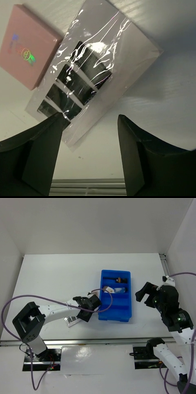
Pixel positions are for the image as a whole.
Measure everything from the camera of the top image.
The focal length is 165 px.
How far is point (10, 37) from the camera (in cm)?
16.8
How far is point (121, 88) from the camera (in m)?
0.166
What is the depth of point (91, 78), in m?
0.170
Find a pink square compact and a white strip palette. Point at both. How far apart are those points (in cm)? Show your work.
Pink square compact: at (29, 47), depth ~ 16.6 cm
White strip palette: at (88, 76), depth ~ 17.1 cm
Gap in the image plane ~ 6.6 cm
Depth gap = 17.1 - 16.6 = 0.5 cm
Total distance = sqrt(gap in the image plane**2 + depth gap**2) = sqrt(6.6**2 + 0.5**2) = 6.6 cm
